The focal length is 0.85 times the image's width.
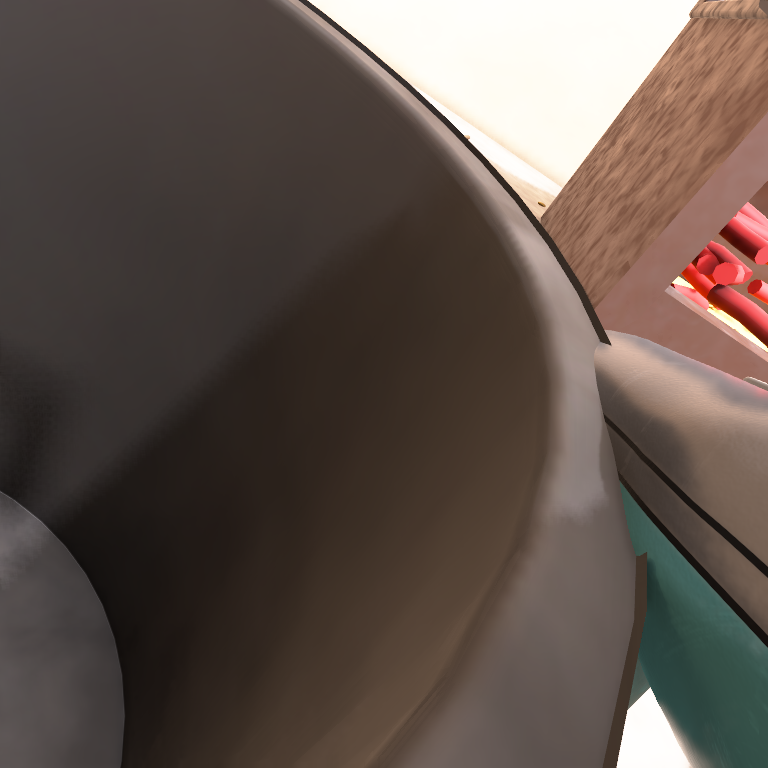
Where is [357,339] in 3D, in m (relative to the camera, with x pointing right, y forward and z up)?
(-0.008, 0.194, 0.013)

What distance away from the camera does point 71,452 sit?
1.079 feet

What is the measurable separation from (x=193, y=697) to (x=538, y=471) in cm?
20.2

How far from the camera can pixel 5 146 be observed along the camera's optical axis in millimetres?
258

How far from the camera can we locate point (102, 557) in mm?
338

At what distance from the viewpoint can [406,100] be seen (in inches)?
7.49

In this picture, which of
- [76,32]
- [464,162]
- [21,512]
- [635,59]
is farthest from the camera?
[635,59]

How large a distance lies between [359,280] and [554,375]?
107 mm

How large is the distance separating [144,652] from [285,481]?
148 mm

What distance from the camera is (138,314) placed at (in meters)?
0.28

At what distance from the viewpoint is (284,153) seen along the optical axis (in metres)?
0.22

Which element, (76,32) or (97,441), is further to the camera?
(97,441)

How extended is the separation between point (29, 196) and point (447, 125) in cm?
17.9

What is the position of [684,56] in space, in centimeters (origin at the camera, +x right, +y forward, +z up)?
(53.3, 117.2, 58.0)

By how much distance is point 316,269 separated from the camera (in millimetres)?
216

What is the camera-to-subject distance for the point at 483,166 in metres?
0.18

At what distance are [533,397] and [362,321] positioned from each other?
0.10 meters

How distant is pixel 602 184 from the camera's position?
1.18 meters

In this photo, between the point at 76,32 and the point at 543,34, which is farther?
the point at 543,34

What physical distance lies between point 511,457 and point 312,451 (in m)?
0.12

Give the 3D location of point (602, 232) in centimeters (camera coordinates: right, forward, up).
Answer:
(32.7, 99.0, 22.7)

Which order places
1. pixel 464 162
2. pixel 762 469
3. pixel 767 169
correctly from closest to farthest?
1. pixel 762 469
2. pixel 464 162
3. pixel 767 169

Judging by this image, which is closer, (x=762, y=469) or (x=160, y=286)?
(x=762, y=469)
